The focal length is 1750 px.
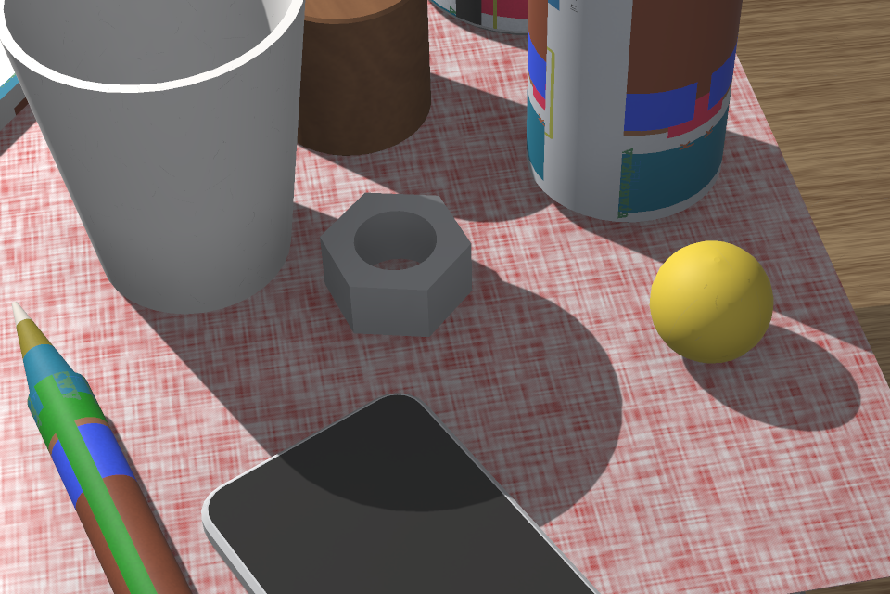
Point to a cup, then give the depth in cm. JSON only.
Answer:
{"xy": [171, 148], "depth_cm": 45.9}

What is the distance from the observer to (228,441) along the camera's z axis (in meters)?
0.487

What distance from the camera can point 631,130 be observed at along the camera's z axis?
1.658ft

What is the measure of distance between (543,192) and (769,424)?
111mm

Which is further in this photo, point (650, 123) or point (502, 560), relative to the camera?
point (650, 123)

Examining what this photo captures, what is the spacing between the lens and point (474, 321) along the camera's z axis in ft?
1.690

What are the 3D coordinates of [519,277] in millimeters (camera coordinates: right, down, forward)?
(22, -6, 527)

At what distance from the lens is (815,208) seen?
156.4 cm

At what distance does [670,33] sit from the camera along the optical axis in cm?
48.0

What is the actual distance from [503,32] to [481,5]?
0.048 ft

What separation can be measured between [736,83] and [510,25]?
0.079 metres

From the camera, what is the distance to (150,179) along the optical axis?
46.8 centimetres

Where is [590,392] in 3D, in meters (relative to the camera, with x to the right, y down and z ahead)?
(0.041, 0.027, 0.496)

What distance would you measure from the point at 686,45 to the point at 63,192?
0.670 ft

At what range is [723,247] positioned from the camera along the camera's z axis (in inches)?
19.16

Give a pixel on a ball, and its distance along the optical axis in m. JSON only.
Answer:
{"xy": [711, 302], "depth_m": 0.477}

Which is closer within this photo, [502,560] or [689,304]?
[502,560]

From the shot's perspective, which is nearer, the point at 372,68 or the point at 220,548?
the point at 220,548

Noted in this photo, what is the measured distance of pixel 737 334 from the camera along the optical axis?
0.481 metres
